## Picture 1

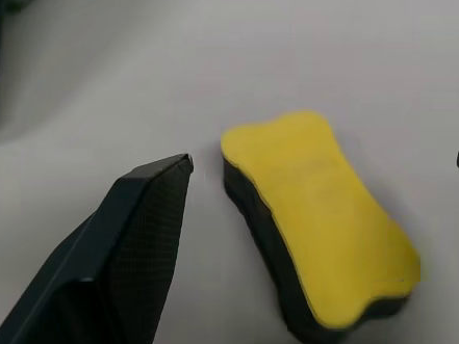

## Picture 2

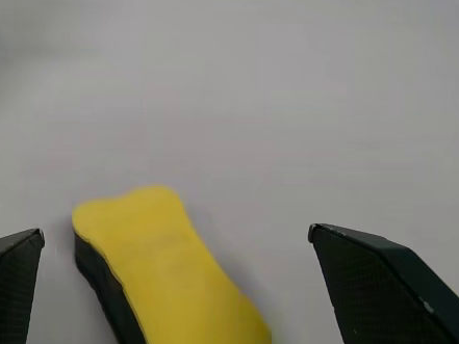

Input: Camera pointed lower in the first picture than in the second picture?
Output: yes
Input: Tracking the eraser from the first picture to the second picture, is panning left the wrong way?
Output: no
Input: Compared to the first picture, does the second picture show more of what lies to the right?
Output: yes
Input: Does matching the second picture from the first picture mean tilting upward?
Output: yes
